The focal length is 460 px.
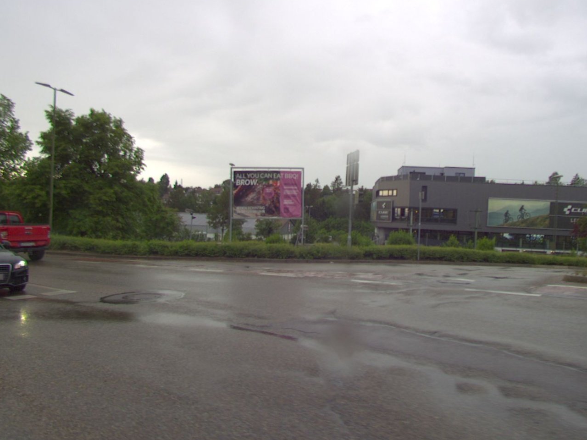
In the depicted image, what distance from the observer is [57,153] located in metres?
25.7

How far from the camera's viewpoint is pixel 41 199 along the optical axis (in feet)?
78.0

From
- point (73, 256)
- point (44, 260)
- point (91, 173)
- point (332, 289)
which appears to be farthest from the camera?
point (91, 173)

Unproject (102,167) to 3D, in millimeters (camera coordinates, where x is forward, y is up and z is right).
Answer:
(25930, 2785, -10532)

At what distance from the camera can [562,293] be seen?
920cm

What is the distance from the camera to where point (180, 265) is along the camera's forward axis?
17.2 metres

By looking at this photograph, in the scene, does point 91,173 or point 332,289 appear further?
point 91,173

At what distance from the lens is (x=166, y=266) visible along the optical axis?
17.1 meters

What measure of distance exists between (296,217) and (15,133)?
19.9 m

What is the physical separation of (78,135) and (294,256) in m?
15.5

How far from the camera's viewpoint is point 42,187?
963 inches

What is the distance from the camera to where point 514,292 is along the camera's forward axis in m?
9.52

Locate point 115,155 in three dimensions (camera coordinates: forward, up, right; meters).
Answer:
(27.64, 3.70, -10.44)

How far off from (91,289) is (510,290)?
9465mm

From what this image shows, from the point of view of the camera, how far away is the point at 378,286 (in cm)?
1074

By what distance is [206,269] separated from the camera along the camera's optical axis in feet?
51.4

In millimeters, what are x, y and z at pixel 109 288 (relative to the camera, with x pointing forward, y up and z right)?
(11004, -1582, -4321)

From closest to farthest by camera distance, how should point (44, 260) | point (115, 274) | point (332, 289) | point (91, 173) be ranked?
point (332, 289) < point (115, 274) < point (44, 260) < point (91, 173)

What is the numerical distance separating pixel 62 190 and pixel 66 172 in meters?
1.69

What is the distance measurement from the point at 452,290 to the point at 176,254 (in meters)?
13.2

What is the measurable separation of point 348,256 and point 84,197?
50.5 ft

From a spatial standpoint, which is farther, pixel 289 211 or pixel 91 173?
pixel 91 173

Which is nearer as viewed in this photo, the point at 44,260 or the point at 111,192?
the point at 44,260
